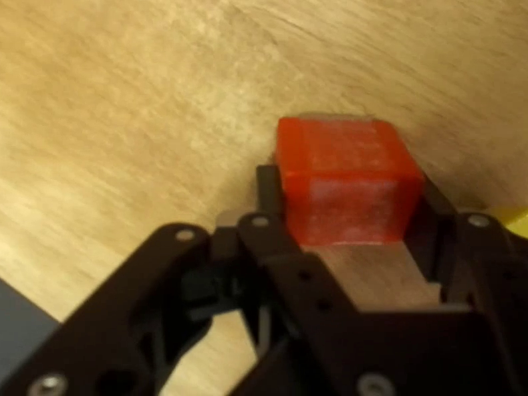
Query: To retreat from the small yellow cube-like block located at (521, 219), should a gripper at the image's centre head right or left in the picture?
Result: left
Query: If a bug swapped left and right in a detector, which object would it wrongly call the left one, the small yellow cube-like block located at (521, 219) or the red block located at (349, 170)?
Result: the small yellow cube-like block
Query: Which side of the photo is the red block located at (349, 170) not on, left or right?
Result: left
